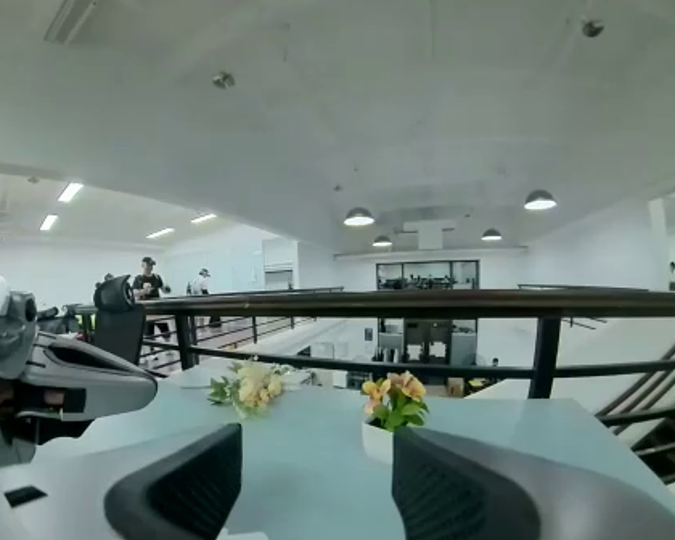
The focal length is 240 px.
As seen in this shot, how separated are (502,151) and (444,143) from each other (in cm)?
105.8

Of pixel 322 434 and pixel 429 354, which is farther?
pixel 429 354

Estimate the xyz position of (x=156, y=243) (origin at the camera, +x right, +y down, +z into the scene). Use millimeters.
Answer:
(-4796, -873, 5562)

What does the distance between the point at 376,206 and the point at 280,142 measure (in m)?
3.088

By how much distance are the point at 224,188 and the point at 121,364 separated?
368.7cm

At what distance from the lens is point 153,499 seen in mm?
33

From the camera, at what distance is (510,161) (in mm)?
3862

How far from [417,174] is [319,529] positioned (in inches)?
204.46

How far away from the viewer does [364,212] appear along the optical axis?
4111mm

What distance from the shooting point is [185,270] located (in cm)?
550.2

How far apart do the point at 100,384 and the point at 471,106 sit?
161.05 inches

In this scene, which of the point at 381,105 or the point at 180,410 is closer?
the point at 180,410

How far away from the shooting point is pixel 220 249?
18.608 feet

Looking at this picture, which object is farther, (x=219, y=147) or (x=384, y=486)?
(x=219, y=147)

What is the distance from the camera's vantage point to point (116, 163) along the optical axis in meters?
1.870

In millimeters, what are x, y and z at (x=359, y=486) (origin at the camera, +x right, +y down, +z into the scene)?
(37, 295, 255)

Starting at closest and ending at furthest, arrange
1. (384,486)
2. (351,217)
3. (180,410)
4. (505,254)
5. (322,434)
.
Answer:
1. (384,486)
2. (322,434)
3. (180,410)
4. (351,217)
5. (505,254)

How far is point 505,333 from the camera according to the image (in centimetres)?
567.1

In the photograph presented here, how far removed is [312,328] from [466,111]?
4938mm

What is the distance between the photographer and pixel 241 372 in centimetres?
52.6

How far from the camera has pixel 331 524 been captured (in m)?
0.189

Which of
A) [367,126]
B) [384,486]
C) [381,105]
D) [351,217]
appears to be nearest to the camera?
[384,486]

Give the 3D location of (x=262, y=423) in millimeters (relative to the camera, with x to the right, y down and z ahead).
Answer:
(-152, 313, 419)
